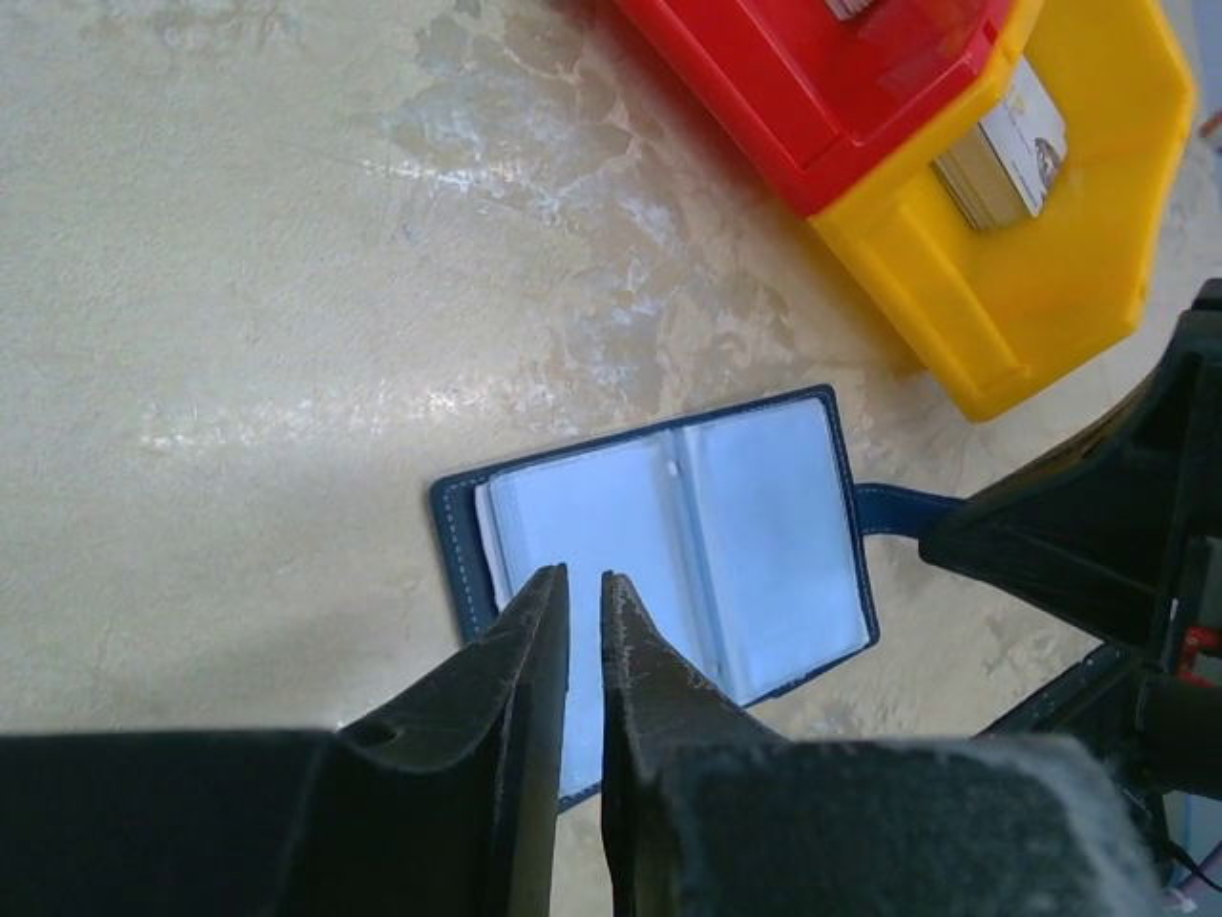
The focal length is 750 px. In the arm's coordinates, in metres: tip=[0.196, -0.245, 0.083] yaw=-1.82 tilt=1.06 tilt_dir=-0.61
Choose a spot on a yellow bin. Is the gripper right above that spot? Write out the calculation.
Yellow bin: at (1012, 306)
Where the gripper would land: (458, 576)
Gap right in the image ≈ 0.235 m
Gap up in the image ≈ 0.112 m
Image right, in the arm's axes = (cos(yaw), sin(yaw)) = (cos(-1.82), sin(-1.82)) = (-0.247, -0.969)
Image up, in the arm's axes = (-sin(yaw), cos(yaw)) = (0.969, -0.247)
Move = gap right × image right + gap up × image up = 0.235 × (-0.247, -0.969) + 0.112 × (0.969, -0.247) = (0.050, -0.255) m
Goal = tip + move = (0.196, -0.245) + (0.050, -0.255) = (0.246, -0.500) m
Length of the move = √(0.050² + (-0.255)²) = 0.260 m
Lined up (within 0.02 m)? 0.260 ≥ 0.02, so no
